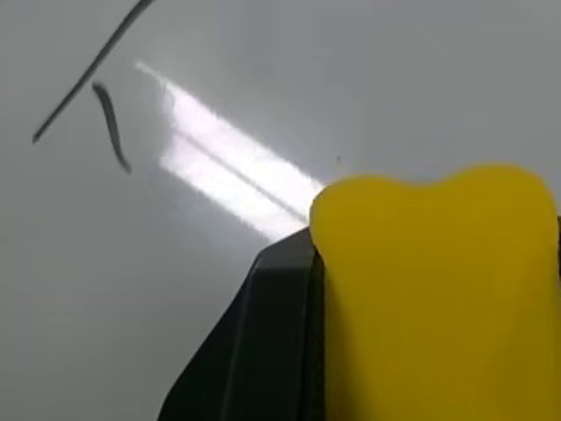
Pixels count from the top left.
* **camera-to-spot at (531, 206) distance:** 3.5 inches
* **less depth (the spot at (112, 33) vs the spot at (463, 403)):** the spot at (463, 403)
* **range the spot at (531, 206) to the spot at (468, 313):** 0.7 inches
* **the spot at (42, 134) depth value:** 5.2 inches
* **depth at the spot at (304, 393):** 2.6 inches
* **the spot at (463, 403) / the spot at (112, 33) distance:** 3.8 inches
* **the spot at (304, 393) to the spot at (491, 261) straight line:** 1.3 inches
